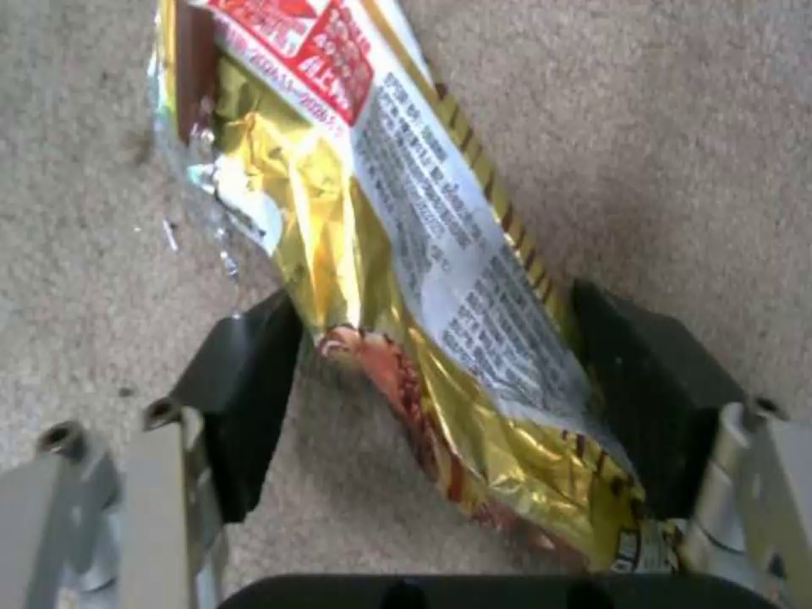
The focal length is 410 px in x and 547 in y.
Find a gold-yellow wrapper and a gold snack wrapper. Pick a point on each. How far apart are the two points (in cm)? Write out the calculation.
Gold-yellow wrapper: pixel (542, 483), depth ≈ 9.8 cm
Gold snack wrapper: pixel (353, 170), depth ≈ 9.1 cm
Offset across the image ≈ 7.0 cm
Depth offset = 9.8 - 9.1 = 0.7 cm
Total distance = √(offset across the image² + depth offset²) = √(7.0² + 0.7²) = 7.0 cm
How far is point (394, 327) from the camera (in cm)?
9.7
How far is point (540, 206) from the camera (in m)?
0.12
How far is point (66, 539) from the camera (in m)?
0.07
